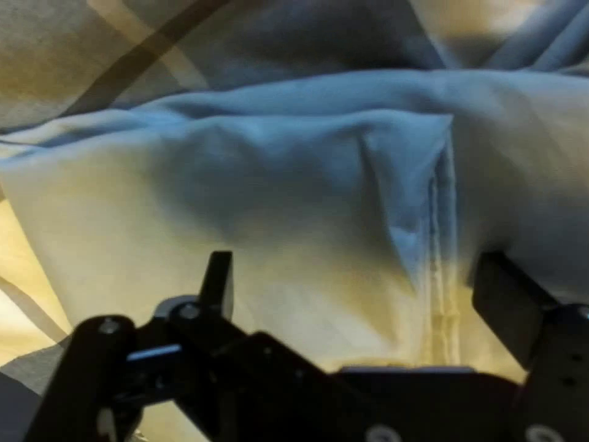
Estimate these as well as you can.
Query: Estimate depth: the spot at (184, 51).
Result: roughly 15.9 centimeters
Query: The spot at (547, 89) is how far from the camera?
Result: roughly 12.7 centimeters
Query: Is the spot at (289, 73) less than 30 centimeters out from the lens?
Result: yep
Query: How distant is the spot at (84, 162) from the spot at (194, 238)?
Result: roughly 5.0 centimeters
